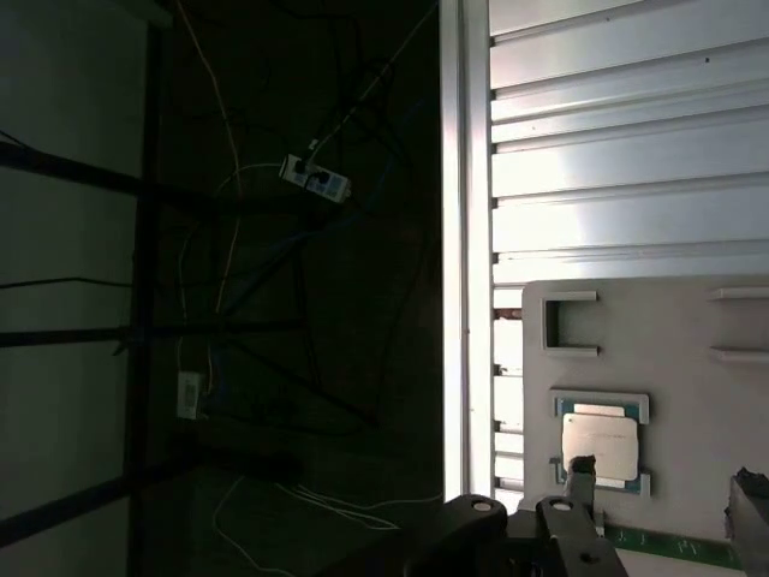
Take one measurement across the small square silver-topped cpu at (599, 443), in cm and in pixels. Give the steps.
Actual size ≈ 3.3 cm
Opposite edges: (597, 477), (602, 414)
Size in the image = √((602 − 597)² + (477 − 414)²) = 63 px
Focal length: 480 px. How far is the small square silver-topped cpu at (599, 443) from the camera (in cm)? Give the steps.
Depth = focal length × actual size / size in the image = 480 × 3.3 / 63 = 25.1 cm
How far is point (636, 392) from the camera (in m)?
0.257
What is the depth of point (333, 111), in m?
1.223
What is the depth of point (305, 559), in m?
1.241
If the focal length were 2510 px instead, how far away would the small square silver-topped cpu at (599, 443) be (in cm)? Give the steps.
Depth = focal length × actual size / size in the image = 2510 × 3.3 / 63 = 131.5 cm
